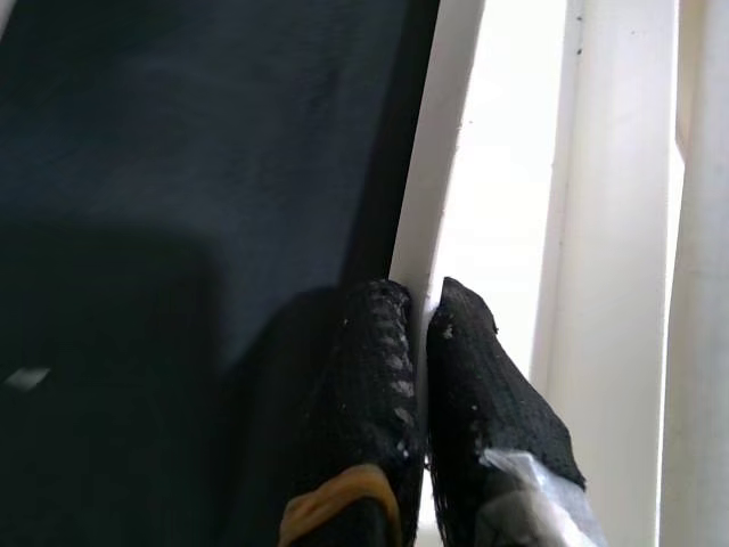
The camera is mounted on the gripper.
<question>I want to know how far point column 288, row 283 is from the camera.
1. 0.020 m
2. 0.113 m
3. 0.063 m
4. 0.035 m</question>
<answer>2</answer>
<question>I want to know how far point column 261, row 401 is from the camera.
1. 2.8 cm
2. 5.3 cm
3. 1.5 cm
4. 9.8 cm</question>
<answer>4</answer>
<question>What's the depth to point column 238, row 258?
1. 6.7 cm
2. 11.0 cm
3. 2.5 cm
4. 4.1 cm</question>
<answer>2</answer>
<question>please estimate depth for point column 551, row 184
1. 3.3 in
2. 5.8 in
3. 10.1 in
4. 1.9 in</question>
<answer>2</answer>
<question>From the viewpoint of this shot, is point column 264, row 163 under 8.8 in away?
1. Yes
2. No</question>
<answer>1</answer>
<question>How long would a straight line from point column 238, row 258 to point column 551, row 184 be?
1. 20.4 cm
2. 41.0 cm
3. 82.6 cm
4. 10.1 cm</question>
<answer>4</answer>
